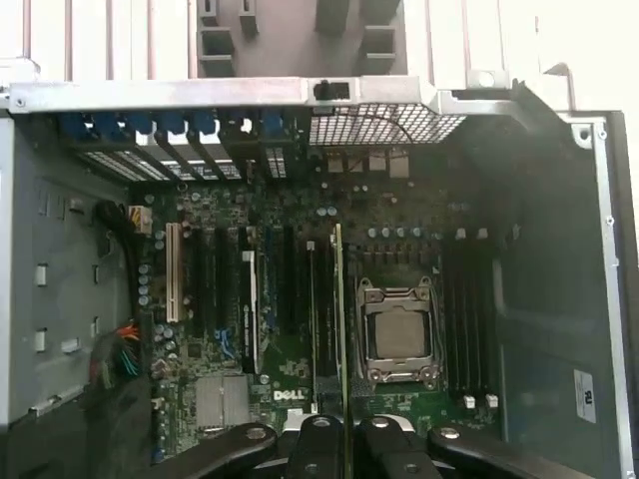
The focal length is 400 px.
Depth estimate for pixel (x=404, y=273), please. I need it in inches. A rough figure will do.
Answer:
Roughly 14 inches.
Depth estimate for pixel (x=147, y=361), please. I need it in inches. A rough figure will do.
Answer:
Roughly 13 inches.
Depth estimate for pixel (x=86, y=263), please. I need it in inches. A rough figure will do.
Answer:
Roughly 11 inches.
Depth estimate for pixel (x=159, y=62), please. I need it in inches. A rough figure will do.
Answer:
Roughly 15 inches.
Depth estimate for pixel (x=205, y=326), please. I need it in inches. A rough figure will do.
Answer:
Roughly 14 inches.
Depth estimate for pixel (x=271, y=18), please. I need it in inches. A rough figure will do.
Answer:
Roughly 15 inches.
